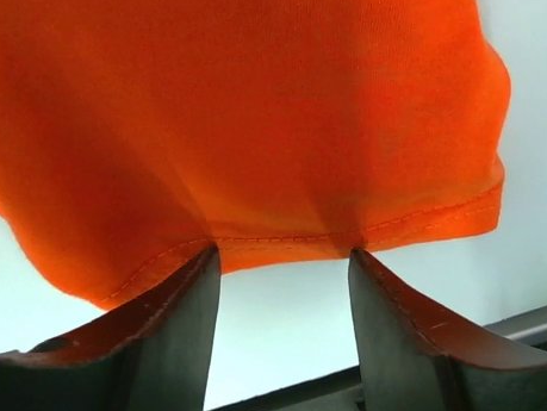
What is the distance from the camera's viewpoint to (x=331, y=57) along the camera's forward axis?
106 mm

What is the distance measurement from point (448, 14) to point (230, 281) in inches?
4.22

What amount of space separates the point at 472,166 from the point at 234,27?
0.233 ft

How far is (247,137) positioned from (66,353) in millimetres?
67

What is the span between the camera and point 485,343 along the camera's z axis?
0.075 meters

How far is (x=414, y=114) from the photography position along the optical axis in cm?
11.3

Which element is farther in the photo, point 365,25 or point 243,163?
point 243,163

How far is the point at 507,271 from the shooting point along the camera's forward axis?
0.553 feet

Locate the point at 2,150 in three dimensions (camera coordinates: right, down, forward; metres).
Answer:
(-0.063, -0.013, 0.109)

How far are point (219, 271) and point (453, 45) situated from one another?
0.092 m

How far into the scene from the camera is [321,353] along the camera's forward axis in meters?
0.189

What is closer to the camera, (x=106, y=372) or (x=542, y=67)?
(x=106, y=372)

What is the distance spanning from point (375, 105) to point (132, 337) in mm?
75

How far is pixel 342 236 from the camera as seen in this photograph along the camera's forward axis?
141 mm

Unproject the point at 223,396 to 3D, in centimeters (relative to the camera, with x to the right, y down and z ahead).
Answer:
(-2.2, 8.3, 20.2)

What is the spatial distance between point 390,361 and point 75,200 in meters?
0.086

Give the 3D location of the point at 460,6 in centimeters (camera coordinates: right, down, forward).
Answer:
(4.1, -4.3, 9.9)

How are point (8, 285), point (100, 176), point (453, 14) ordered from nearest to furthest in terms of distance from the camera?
1. point (453, 14)
2. point (100, 176)
3. point (8, 285)

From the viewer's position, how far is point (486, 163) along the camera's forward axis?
0.402 feet

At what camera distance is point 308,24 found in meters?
0.101

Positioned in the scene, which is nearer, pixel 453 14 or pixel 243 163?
pixel 453 14

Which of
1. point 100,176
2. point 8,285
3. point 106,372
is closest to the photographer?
point 106,372

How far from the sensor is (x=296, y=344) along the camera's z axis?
0.185 metres
